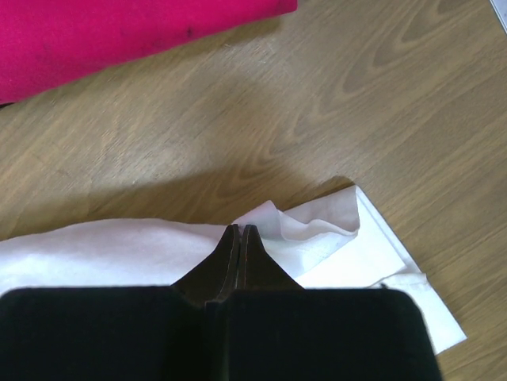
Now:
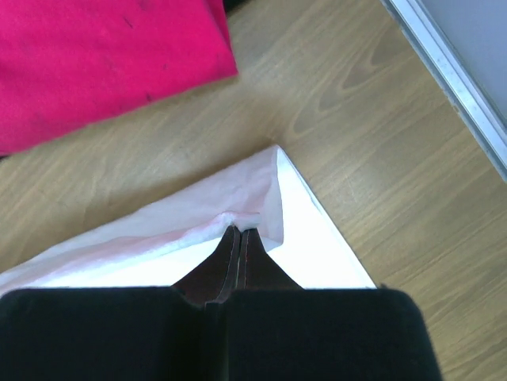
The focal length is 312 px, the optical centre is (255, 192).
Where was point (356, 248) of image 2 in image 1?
[399, 227]
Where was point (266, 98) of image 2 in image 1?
[314, 50]
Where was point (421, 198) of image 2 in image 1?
[475, 172]
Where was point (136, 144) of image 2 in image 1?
[156, 101]
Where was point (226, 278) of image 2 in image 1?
on the gripper
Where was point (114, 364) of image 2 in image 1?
on the gripper
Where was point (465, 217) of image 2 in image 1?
out of view
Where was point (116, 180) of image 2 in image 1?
[131, 144]
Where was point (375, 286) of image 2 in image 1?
[416, 267]
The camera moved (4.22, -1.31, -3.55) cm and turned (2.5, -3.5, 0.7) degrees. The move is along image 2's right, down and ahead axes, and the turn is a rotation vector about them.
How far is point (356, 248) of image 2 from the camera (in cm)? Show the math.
Match in image 1: (399, 227)
Lens distortion: small
Without the rotation = (399, 227) rotated by (-2.5, 3.5, -0.7) degrees = (424, 240)
Shift in x = 424 - 356 = 68 px
Pixels from centre = 424 - 255 = 169 px
Depth = (focal length * move right - pixels from centre * move ahead) / shift = (312 * 4.22 - 169 * (-3.55)) / 68 = (1316.64 - (-599.95)) / 68 = 1916.59 / 68 = 28.2 cm
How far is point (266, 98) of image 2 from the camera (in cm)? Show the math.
Match in image 1: (314, 50)
Lens distortion: small
Without the rotation = (314, 50) rotated by (-2.5, 3.5, -0.7) degrees = (331, 64)
Shift in x = 331 - 266 = 65 px
Pixels from centre = 331 - 255 = 76 px
Depth = (focal length * move right - pixels from centre * move ahead) / shift = (312 * 4.22 - 76 * (-3.55)) / 65 = (1316.64 - (-269.8)) / 65 = 1586.44 / 65 = 24.4 cm
